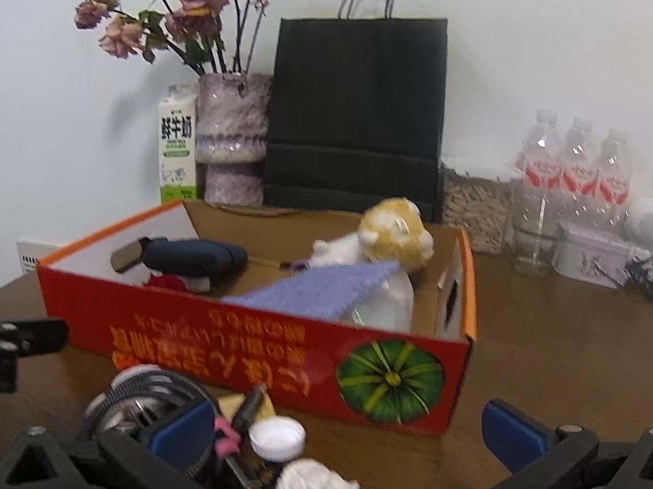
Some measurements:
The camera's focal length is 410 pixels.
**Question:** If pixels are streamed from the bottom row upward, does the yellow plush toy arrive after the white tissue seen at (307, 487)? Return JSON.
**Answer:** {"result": "yes"}

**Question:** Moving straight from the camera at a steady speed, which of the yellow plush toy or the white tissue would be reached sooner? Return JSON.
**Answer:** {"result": "the white tissue"}

